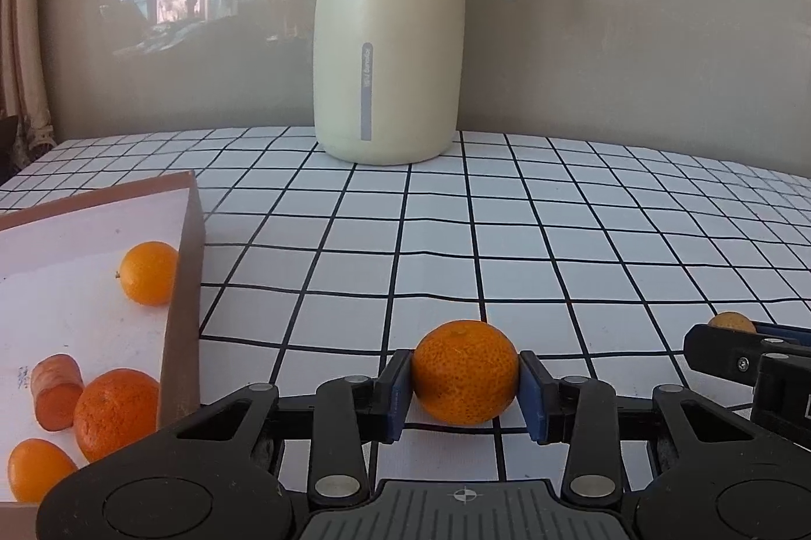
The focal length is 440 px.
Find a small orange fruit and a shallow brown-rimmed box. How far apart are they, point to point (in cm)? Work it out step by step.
Small orange fruit: pixel (464, 367), depth ~ 13.2 cm
Shallow brown-rimmed box: pixel (179, 375), depth ~ 12.9 cm
Offset in the image plane ~ 10.3 cm
Depth offset = 13.2 - 12.9 = 0.3 cm
Total distance = sqrt(offset in the image plane**2 + depth offset**2) = sqrt(10.3**2 + 0.3**2) = 10.3 cm
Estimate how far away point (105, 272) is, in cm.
20.1
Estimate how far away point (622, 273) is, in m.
0.258
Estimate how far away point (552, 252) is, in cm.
27.2
